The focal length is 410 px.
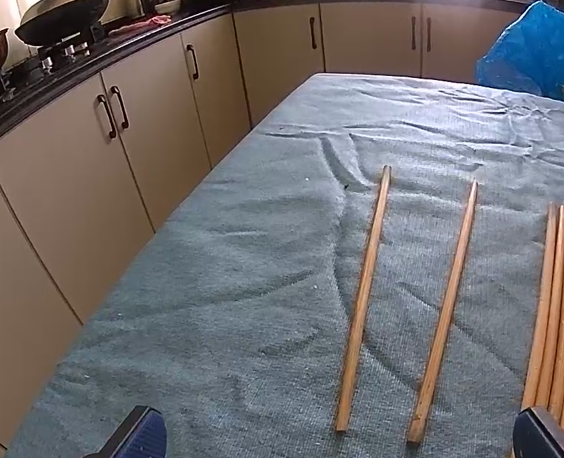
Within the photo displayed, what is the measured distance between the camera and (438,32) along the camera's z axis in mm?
1278

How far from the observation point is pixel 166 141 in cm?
127.5

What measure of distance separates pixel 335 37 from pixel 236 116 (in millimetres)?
520

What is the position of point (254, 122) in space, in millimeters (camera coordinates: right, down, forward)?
(-130, -480, 1802)

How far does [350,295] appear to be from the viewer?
0.803 ft

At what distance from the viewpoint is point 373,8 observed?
1312 millimetres

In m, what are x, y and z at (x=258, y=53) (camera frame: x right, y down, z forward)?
(-0.113, -0.725, 1.579)

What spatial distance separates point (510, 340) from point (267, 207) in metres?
0.208

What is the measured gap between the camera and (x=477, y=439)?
158 millimetres

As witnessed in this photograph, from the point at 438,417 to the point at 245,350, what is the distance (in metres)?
0.111

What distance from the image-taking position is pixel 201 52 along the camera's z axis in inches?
53.49

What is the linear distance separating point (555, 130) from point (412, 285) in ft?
1.104

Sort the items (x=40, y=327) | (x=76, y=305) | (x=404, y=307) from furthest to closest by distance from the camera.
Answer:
(x=76, y=305) > (x=40, y=327) > (x=404, y=307)

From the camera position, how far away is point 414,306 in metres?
0.229

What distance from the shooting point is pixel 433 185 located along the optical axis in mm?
330

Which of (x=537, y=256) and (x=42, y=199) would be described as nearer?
(x=537, y=256)

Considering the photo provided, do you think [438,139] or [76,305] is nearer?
[438,139]

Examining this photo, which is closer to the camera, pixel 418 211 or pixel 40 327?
pixel 418 211

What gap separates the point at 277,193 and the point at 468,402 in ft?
0.751

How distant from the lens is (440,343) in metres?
0.203

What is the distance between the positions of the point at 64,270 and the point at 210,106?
831 millimetres

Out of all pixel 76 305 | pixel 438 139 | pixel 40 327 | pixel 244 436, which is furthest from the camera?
pixel 76 305

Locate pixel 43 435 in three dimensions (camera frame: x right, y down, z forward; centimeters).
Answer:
(-14.6, 11.2, 18.9)
